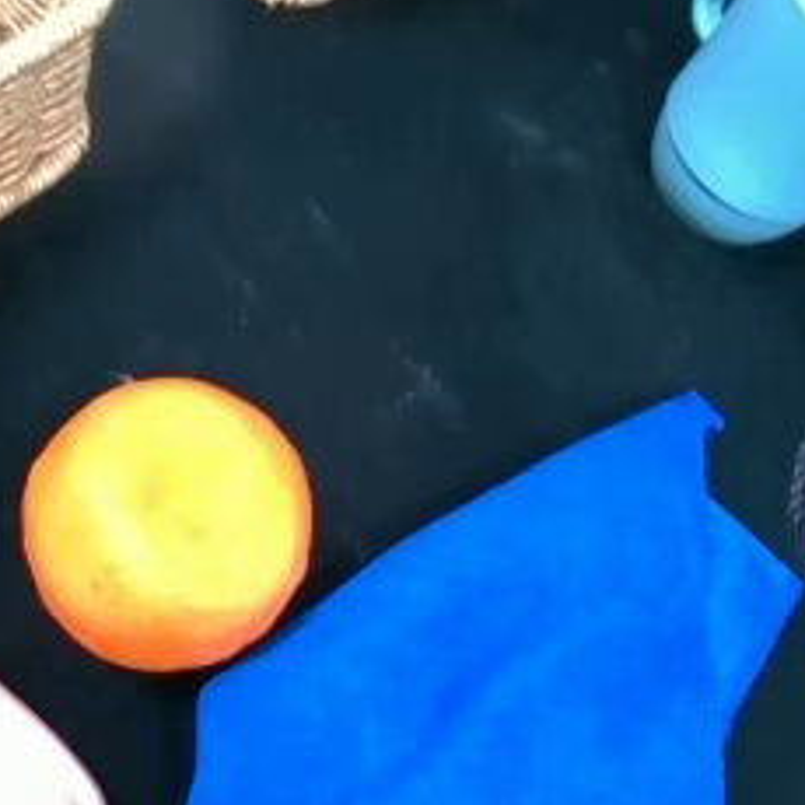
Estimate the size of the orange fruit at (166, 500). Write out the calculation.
Actual size ≈ 7.2 cm
Edge pixels: (166, 379), (166, 670)
Size in the image = 670 - 379 = 291 px
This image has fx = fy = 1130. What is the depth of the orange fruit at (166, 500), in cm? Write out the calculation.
Depth = focal length × actual size / size in the image = 1130 × 7.2 / 291 = 28.0 cm
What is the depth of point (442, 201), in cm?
39.5
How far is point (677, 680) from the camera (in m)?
0.306
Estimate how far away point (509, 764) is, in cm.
28.4
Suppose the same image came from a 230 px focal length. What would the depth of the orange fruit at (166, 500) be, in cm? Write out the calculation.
Depth = focal length × actual size / size in the image = 230 × 7.2 / 291 = 5.7 cm
